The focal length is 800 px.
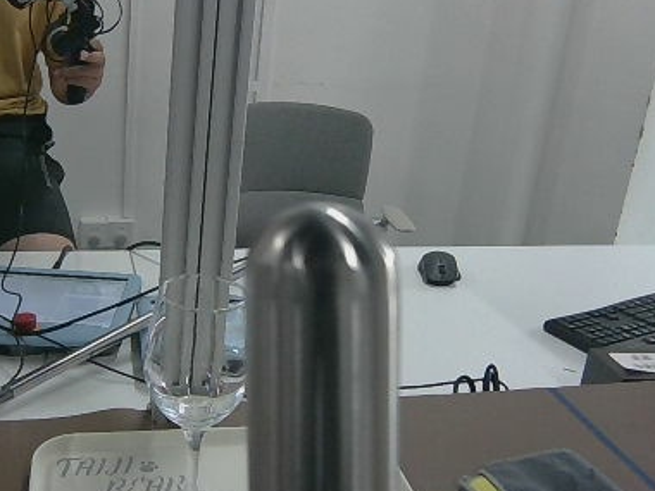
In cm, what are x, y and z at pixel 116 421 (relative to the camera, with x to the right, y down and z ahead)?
(-19.5, 16.3, 73.3)

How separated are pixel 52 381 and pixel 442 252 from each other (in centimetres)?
76.6

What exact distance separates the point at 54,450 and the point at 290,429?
0.641 m

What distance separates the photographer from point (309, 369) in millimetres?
96

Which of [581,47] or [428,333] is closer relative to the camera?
[428,333]

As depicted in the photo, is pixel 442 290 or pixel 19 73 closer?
pixel 442 290

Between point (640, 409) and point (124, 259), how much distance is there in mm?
858

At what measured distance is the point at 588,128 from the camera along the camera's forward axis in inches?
99.80

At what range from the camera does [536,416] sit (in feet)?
2.759

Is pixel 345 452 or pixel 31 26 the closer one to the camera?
pixel 345 452

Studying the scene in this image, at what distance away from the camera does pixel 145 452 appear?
69.4 cm

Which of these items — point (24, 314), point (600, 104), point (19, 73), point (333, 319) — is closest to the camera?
point (333, 319)

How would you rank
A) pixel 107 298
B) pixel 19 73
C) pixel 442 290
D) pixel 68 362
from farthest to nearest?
pixel 19 73 → pixel 442 290 → pixel 107 298 → pixel 68 362

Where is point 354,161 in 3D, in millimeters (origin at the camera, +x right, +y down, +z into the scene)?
(76, -244, 2325)

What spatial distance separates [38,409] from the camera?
0.920m

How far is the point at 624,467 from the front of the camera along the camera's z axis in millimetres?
773

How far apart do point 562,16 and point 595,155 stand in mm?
459

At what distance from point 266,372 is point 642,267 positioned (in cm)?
164.6

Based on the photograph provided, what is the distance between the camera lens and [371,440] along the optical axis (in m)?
0.098

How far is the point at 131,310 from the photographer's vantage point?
1.139m

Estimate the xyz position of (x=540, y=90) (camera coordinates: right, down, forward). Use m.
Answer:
(0.694, -0.509, 2.685)

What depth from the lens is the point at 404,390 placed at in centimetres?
106.5

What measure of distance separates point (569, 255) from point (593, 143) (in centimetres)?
97.4
